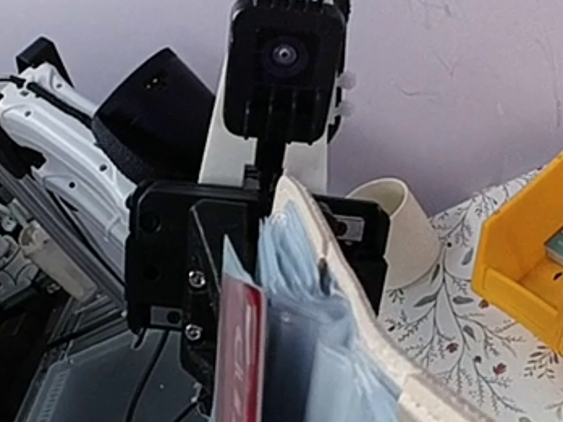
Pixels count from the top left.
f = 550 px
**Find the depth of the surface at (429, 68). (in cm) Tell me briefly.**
The range from the camera to the surface at (429, 68) is 62.7 cm.

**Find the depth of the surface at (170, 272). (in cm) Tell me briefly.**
The range from the camera to the surface at (170, 272) is 21.7 cm.

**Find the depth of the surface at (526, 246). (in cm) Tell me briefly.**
The range from the camera to the surface at (526, 246) is 48.9 cm.

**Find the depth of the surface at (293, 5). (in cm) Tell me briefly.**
The range from the camera to the surface at (293, 5) is 16.7 cm.

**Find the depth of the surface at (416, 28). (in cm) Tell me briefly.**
The range from the camera to the surface at (416, 28) is 60.2 cm.

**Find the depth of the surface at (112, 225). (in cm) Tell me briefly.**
The range from the camera to the surface at (112, 225) is 49.4 cm.

